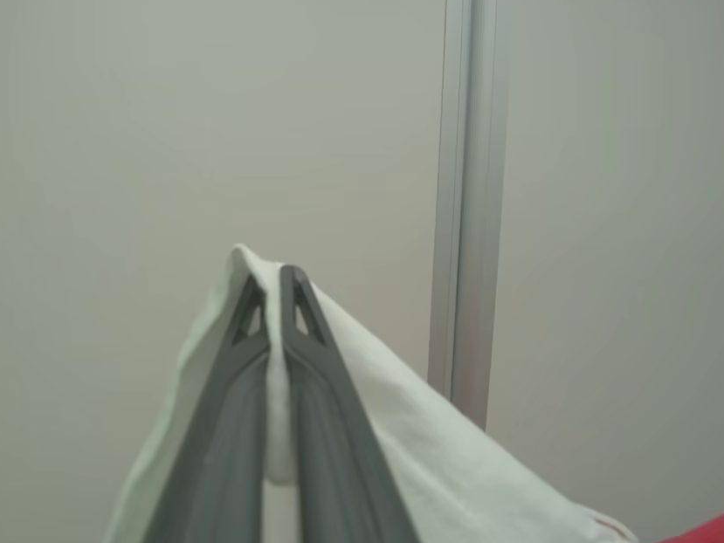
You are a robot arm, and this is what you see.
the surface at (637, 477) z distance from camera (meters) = 0.51
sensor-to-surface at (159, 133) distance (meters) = 0.32
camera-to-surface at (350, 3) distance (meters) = 0.38
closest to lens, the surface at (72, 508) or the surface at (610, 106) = surface at (72, 508)
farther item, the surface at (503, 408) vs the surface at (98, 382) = surface at (503, 408)
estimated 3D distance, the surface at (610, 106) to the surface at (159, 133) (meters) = 0.44
